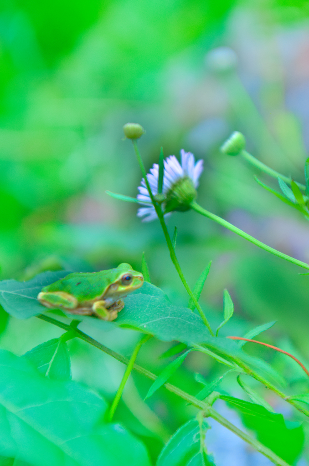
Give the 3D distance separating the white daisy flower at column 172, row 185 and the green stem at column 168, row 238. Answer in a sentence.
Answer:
As the crow flies, the white daisy flower at column 172, row 185 to the green stem at column 168, row 238 is 0.026 meters.
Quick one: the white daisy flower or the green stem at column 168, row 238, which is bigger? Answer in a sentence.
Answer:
Comparing the white daisy flower with the green stem at column 168, row 238 by longest dimension, the larger is the green stem.
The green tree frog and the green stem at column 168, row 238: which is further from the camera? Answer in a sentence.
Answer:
Ranking the green tree frog and the green stem at column 168, row 238 by depth, the farther comes out as the green tree frog.
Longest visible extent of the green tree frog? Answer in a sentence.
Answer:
Judging from the image, the green tree frog is about 0.026 meters long.
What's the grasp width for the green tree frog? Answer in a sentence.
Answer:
To grasp the green tree frog, the gripper must open about 0.012 meters.
